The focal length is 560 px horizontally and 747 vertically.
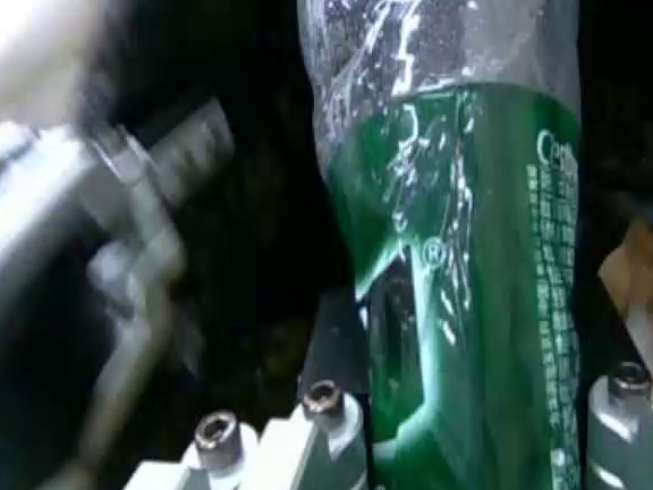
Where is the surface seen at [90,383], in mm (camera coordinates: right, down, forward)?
(-61, 27, 159)

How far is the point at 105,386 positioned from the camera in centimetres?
16.4

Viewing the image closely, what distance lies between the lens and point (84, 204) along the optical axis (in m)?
0.161

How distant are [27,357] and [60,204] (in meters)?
0.029

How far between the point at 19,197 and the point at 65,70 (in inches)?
13.63

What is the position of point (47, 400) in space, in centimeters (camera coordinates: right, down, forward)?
(-6.5, 2.8, 14.6)

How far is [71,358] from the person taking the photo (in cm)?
15.4

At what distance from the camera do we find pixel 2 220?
140mm

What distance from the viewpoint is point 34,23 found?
1.378ft

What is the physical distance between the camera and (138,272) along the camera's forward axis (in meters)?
0.173

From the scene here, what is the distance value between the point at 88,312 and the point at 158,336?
22 mm

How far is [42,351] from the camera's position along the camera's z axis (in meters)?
0.145

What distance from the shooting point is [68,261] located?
0.507 ft
